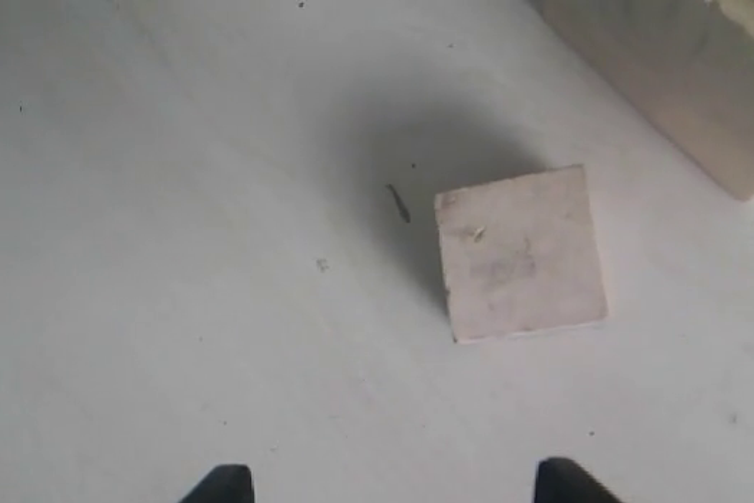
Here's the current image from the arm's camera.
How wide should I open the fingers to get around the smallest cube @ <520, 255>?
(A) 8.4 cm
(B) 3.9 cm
B
